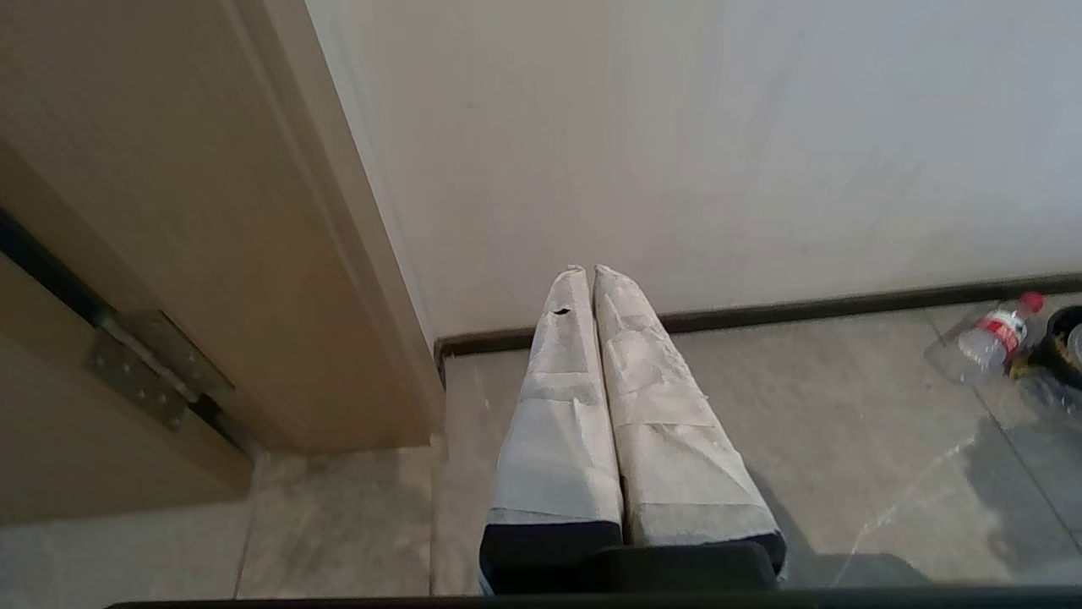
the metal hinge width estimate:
83 millimetres.
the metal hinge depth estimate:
576 millimetres.
